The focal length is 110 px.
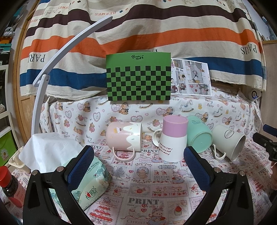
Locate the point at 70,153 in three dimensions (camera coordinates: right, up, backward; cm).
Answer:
(-12.4, -7.0, -15.7)

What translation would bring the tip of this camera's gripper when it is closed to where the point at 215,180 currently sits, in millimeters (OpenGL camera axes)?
(55, -11, 81)

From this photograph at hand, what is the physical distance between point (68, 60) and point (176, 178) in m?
0.472

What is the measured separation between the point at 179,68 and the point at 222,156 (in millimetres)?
359

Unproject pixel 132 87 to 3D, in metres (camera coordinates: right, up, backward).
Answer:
(-0.014, 0.075, -0.274)

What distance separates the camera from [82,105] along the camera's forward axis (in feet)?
1.059

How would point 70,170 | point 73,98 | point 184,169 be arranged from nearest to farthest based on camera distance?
point 70,170 < point 184,169 < point 73,98

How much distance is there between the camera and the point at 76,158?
7.7 cm

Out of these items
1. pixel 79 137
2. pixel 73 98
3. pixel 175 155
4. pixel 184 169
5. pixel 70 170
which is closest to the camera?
pixel 70 170

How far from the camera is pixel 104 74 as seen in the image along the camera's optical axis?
33.5 cm

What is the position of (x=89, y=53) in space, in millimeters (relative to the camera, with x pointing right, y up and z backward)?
(-167, 211, -293)

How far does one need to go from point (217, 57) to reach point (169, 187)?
0.509 metres

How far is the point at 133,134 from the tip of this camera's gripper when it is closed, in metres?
0.132

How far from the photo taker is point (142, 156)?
0.274 m

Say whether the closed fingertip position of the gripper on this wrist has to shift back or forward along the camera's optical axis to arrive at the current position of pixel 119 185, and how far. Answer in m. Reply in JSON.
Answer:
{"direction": "forward", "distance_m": 0.050}

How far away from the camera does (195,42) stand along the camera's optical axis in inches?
13.21

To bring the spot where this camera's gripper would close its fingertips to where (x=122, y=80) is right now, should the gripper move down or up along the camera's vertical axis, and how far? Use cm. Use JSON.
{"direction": "up", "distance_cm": 12.7}

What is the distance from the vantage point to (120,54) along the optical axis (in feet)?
0.798

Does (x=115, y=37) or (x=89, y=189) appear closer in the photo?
(x=89, y=189)

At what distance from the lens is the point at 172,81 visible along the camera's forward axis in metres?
0.379

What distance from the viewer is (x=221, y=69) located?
0.325 m

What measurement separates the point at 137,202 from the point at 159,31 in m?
0.549

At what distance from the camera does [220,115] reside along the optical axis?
0.300 meters

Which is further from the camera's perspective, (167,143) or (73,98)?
(73,98)

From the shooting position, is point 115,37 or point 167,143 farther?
point 115,37

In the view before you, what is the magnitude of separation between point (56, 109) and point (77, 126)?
0.389ft
